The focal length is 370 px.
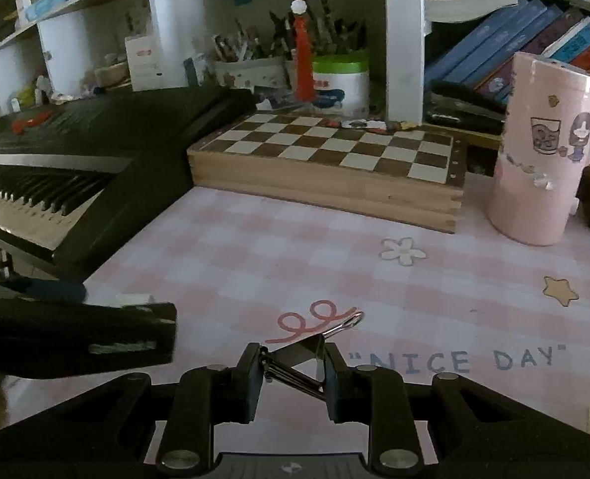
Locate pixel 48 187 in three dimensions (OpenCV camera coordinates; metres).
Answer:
(-0.337, -0.078, 0.426)

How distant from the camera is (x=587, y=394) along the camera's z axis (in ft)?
0.55

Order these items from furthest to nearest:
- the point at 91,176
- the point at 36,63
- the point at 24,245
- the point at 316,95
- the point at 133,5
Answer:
1. the point at 36,63
2. the point at 133,5
3. the point at 316,95
4. the point at 91,176
5. the point at 24,245

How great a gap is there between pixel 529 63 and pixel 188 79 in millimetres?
571

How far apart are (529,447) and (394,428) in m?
0.03

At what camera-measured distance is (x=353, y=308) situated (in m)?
0.25

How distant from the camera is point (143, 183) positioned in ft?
1.20

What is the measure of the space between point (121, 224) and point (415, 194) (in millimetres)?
274

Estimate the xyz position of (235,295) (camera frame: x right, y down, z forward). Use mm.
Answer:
(-43, 40, 266)

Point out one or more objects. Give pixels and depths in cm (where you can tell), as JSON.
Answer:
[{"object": "black binder clip", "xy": [302, 361]}, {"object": "mat", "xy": [351, 261], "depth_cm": 28.7}]

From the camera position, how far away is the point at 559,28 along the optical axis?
319 mm

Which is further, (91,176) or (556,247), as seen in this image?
(91,176)

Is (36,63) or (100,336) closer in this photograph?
(100,336)

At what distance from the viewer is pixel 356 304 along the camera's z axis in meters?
0.25

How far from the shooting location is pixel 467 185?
37.3 centimetres

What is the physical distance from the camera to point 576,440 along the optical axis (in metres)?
0.05

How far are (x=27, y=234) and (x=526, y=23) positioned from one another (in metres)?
0.65

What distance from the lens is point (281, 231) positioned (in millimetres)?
326
